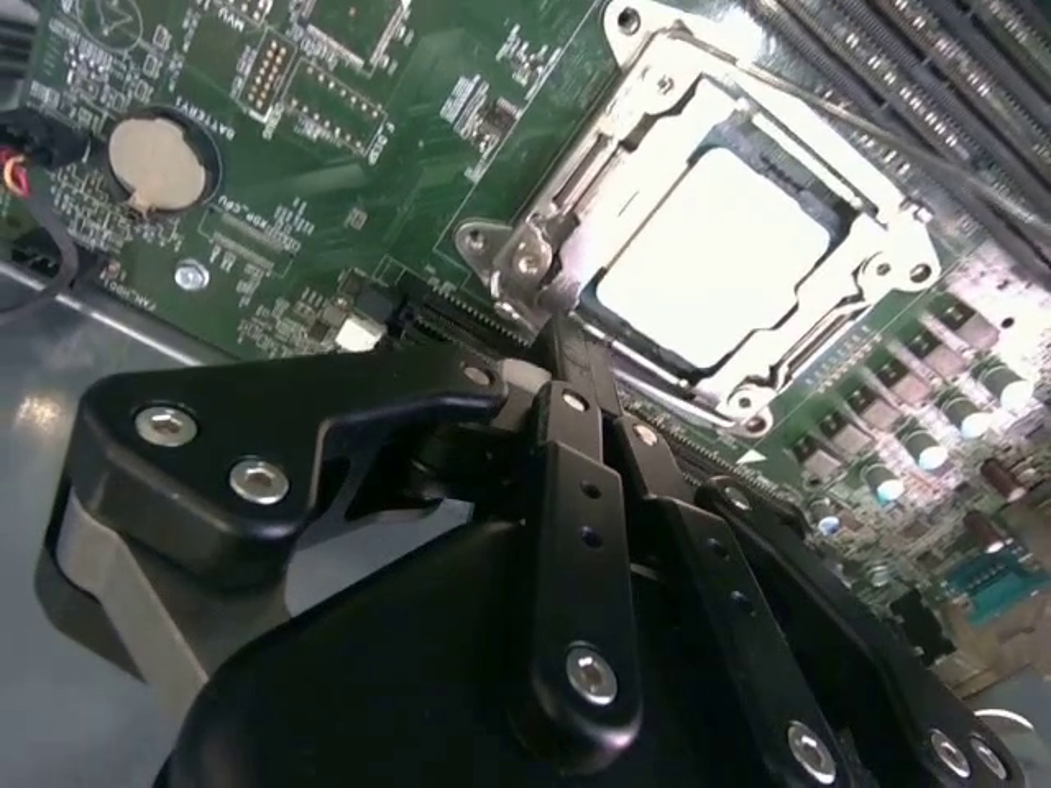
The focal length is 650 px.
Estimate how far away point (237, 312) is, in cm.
16.4
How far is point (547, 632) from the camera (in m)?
0.07
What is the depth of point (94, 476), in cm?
6.7
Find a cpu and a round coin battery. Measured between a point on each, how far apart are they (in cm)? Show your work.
Cpu: pixel (715, 253), depth ≈ 14.8 cm
Round coin battery: pixel (161, 161), depth ≈ 13.7 cm
Offset in the image plane ≈ 12.2 cm
Depth offset = 14.8 − 13.7 = 1.1 cm
Straight-line distance = √(offset in the image plane² + depth offset²) = √(12.2² + 1.1²) = 12.2 cm
